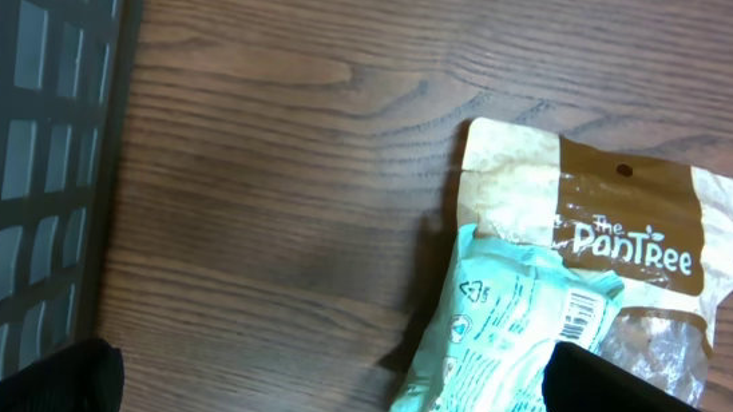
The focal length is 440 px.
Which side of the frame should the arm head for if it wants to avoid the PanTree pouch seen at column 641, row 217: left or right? Left
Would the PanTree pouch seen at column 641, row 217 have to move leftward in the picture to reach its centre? Yes
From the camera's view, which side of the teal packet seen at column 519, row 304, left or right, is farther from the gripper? Right
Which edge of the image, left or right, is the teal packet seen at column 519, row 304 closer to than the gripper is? Right
